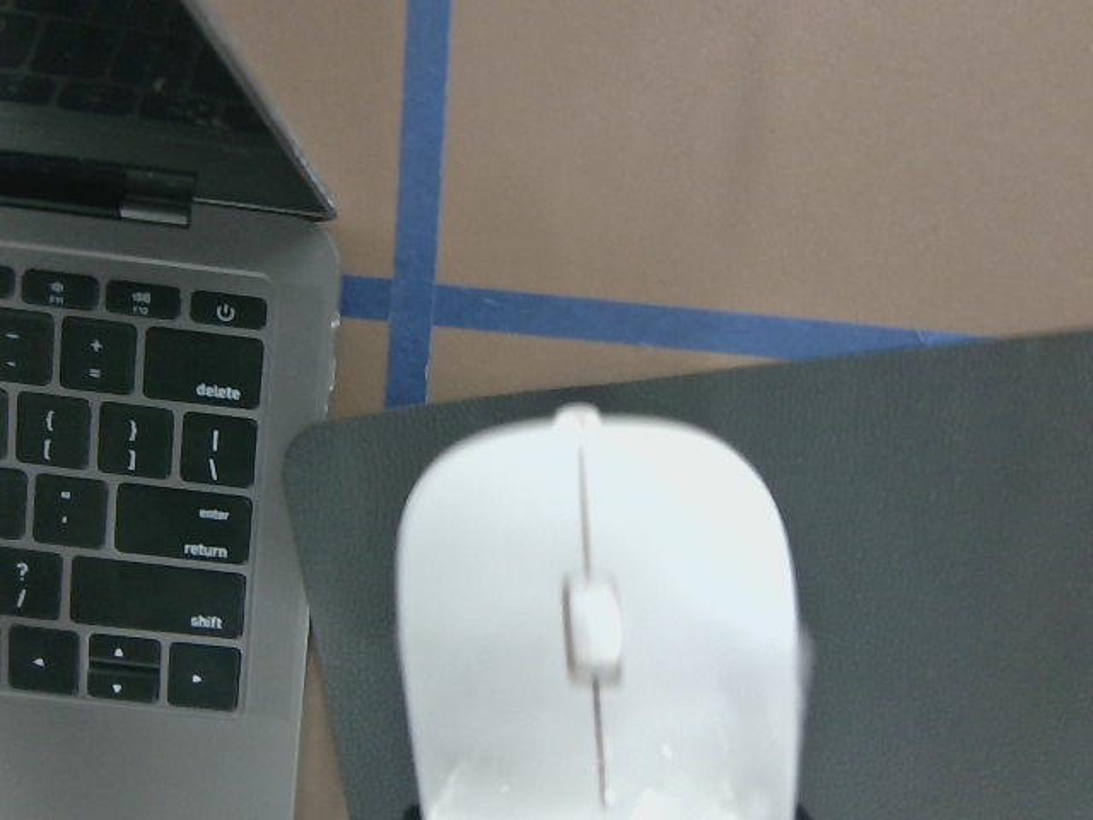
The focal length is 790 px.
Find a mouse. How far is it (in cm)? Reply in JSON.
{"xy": [602, 653], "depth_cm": 15.8}
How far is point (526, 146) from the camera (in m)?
0.180
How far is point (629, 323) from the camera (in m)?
0.186
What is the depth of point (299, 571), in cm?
18.9
